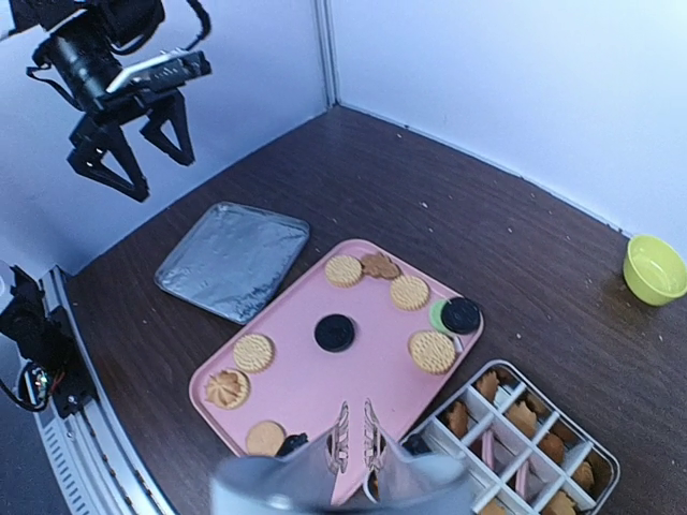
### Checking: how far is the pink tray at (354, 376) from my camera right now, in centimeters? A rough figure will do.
Around 38 cm.

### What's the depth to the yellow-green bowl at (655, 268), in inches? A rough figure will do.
Around 16 in.

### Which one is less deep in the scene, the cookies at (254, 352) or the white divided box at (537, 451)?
The white divided box.

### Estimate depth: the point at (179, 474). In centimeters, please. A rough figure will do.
Around 31 cm.

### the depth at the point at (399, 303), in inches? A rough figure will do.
Around 17 in.

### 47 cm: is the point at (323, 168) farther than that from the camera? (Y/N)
Y.

